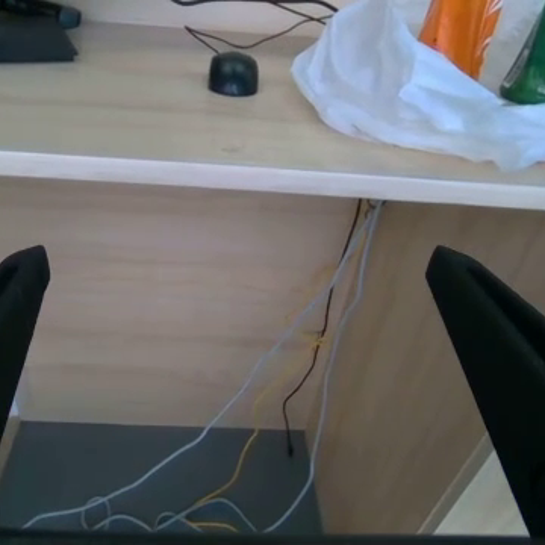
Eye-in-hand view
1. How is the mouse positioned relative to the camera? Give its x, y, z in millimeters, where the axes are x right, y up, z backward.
(24, 211, -490)
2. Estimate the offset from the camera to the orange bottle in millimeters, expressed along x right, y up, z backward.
(221, 226, -440)
